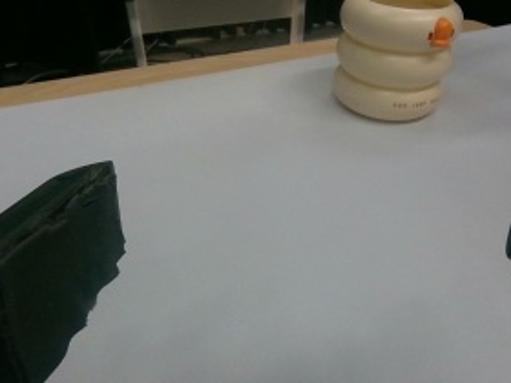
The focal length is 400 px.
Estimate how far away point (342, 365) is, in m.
0.181
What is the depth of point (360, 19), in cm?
32.1
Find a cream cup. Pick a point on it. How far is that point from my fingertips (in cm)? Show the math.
Where the fingertips would meet: at (311, 190), depth ≈ 11.4 cm
Cream cup: at (396, 57), depth ≈ 32.2 cm
Forward = object depth − fingertip depth = 32.2 − 11.4 = 20.8 cm
Right of the fingertips ≈ 8.8 cm
Down from the fingertips ≈ -9.5 cm
Distance = √(forward² + right² + down²) = √(20.8² + 8.8² + (-9.5)²) = 24.5 cm
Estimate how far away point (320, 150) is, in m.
0.322
